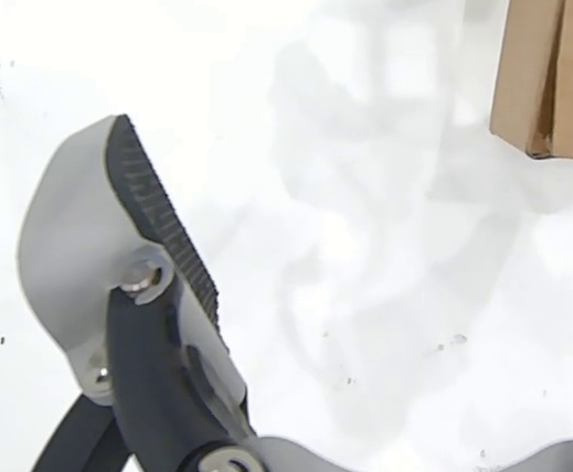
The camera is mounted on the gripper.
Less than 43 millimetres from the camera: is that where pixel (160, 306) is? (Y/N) N.
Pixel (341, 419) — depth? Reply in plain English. Close to 245 millimetres.
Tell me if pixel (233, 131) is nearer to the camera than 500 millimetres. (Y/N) Y.
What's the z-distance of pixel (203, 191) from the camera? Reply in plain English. About 233 millimetres.
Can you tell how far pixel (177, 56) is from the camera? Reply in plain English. Maybe 221 millimetres.
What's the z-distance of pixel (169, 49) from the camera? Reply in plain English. Pixel (169, 49) sits about 221 millimetres away.
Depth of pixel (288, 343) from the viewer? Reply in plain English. Close to 242 millimetres.
